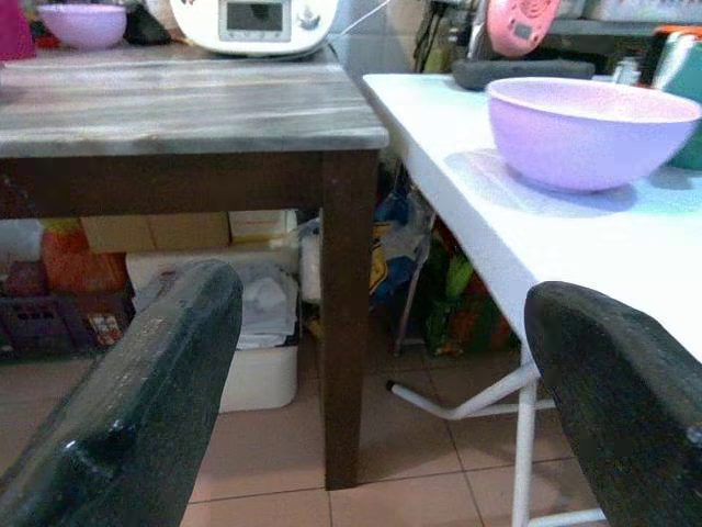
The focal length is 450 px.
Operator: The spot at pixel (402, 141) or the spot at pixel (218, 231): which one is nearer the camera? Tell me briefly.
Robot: The spot at pixel (402, 141), it seems.
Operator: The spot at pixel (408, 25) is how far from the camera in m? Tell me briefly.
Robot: The camera is 1.039 m from the spot at pixel (408, 25).
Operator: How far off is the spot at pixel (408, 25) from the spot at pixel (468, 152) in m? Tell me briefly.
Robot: It comes to 0.774 m.
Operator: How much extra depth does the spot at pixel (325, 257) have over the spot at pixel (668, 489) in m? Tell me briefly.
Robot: Around 0.477 m, I think.
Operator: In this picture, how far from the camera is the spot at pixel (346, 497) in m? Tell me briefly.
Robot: About 0.859 m from the camera.
